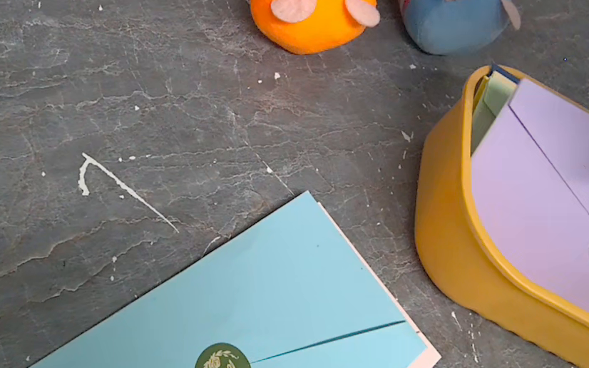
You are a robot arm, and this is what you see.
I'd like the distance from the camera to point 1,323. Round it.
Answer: By my estimate, point 1,323 is 21 centimetres from the camera.
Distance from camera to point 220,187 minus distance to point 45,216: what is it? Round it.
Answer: The depth gap between point 45,216 and the farther point 220,187 is 6 centimetres.
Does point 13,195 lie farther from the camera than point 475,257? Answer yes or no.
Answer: no
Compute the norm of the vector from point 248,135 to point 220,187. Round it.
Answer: The 3D distance between point 248,135 and point 220,187 comes to 4 centimetres.
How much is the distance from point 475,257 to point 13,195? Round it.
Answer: Point 475,257 and point 13,195 sit about 25 centimetres from each other.
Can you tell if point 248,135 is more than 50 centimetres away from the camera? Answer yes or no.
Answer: no
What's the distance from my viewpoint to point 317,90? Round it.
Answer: The depth at point 317,90 is 37 centimetres.
